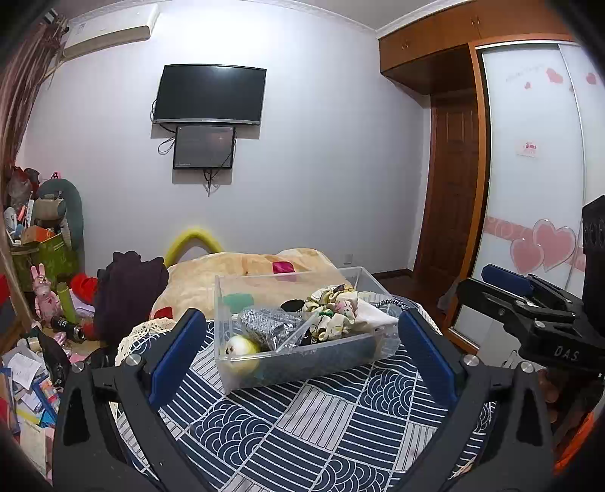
Input: Distance of the dark purple garment near (128,287) from the lens?
Output: 1.9 feet
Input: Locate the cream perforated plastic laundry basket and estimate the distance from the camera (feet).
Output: No cream perforated plastic laundry basket visible
Input: Can you tell how far the spot at pixel (170,421) is from the camera?
Output: 0.6 feet
Input: Locate a blue patterned bedspread and estimate the distance from the camera (feet).
Output: (321,423), 0.7 feet
